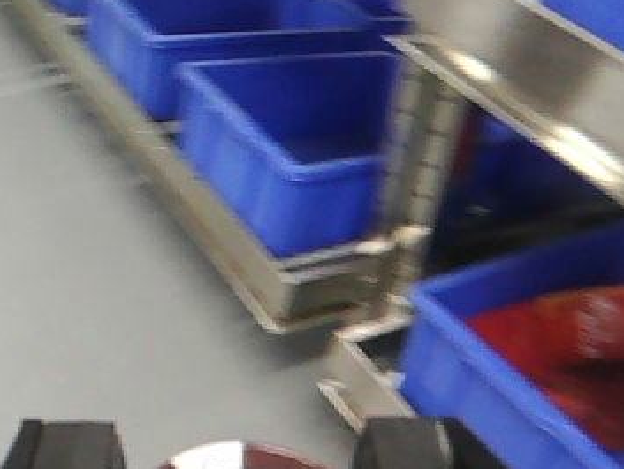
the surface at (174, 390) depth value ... 146.7 centimeters
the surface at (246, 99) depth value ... 151.0 centimeters
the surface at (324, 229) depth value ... 129.5 centimeters
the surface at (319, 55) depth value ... 152.8 centimeters
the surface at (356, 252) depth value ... 133.1 centimeters
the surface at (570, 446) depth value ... 93.0 centimeters
